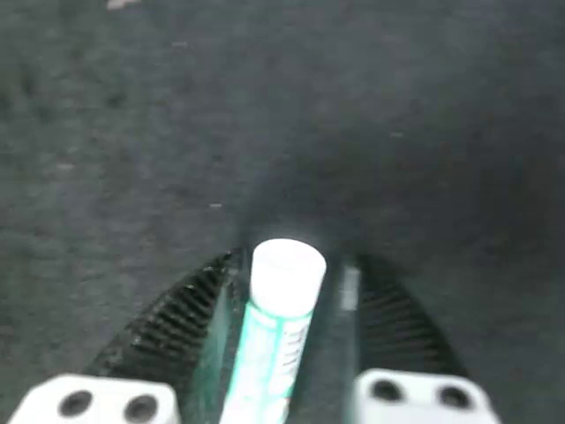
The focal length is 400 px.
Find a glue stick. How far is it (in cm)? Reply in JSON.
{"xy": [287, 267], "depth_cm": 12.0}
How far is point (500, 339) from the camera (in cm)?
13.2
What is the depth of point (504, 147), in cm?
10.5
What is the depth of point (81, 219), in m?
0.13
